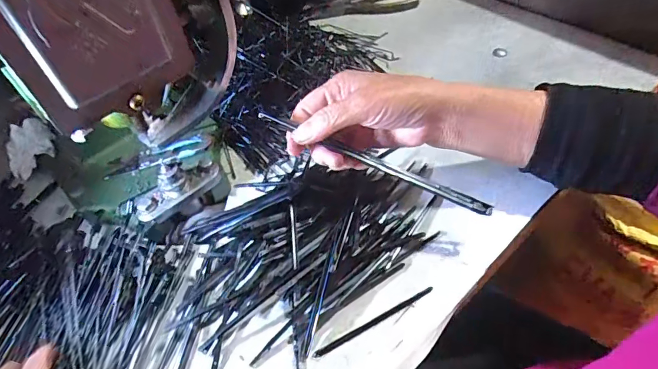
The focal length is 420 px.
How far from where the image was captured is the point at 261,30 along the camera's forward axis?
44.8 cm

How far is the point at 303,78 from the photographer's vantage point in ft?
1.441

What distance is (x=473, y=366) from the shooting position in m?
0.438

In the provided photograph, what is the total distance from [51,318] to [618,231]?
0.625 meters

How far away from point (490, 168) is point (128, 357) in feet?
1.094

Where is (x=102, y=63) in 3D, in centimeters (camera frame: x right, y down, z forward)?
(-12.4, -6.6, 22.7)

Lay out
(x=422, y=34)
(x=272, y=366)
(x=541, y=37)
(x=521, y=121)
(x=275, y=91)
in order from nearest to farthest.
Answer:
(x=272, y=366) → (x=521, y=121) → (x=275, y=91) → (x=541, y=37) → (x=422, y=34)

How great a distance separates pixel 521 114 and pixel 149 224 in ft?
1.010

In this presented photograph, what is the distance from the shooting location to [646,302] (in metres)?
0.515

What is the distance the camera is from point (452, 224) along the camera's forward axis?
0.351 metres

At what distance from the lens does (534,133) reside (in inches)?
12.81

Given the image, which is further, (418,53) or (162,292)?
(418,53)

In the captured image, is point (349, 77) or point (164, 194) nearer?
point (349, 77)

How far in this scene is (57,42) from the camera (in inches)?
8.16

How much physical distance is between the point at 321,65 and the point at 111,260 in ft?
0.940

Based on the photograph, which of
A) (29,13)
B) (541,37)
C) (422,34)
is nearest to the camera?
(29,13)

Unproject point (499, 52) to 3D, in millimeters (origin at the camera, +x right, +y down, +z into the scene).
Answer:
(204, -158, 496)

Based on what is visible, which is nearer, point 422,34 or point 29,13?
point 29,13

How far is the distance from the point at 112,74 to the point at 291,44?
259mm

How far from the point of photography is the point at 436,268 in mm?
327

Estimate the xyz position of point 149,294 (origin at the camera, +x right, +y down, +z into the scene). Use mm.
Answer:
(-138, 84, 319)

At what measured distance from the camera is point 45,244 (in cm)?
35.2

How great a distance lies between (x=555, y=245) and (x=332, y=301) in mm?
438
